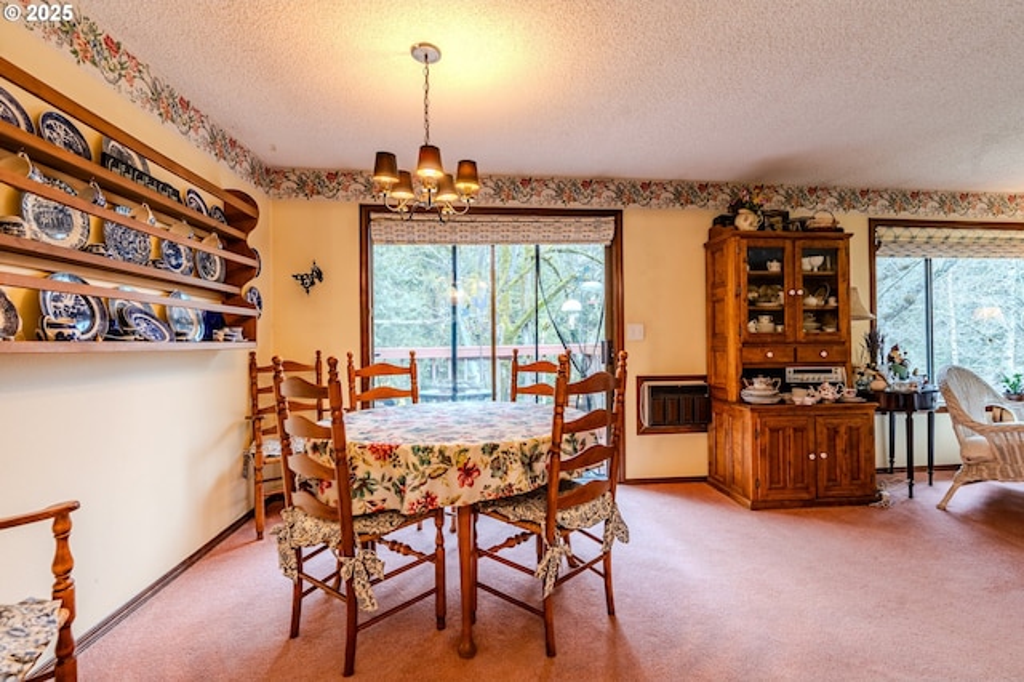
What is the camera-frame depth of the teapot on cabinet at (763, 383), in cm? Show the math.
Edge pixels: (742, 383), (780, 383)
Actual size parallel to the image plane: about 27.0 cm
Size in the image = 780 - 742 = 38 px
Focal length: about 450 px
Distance = focal length * actual size / size in the image = 450 * 27.0 / 38 = 319.7 cm
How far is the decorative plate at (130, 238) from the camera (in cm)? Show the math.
Edge pixels: (126, 206), (126, 261)
Actual size parallel to the image plane: about 22.6 cm
Size in the image = 261 - 206 = 55 px
Distance = focal length * actual size / size in the image = 450 * 22.6 / 55 = 184.9 cm
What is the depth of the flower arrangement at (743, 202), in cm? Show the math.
Edge pixels: (728, 205), (763, 205)
Actual size parallel to the image plane: about 27.0 cm
Size in the image = 763 - 728 = 35 px
Distance = focal length * actual size / size in the image = 450 * 27.0 / 35 = 347.1 cm
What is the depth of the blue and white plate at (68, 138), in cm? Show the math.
Edge pixels: (37, 124), (91, 150)
Actual size parallel to the image plane: about 21.3 cm
Size in the image = sqrt((91 - 37)^2 + (150 - 124)^2) = 60 px
Distance = focal length * actual size / size in the image = 450 * 21.3 / 60 = 159.8 cm
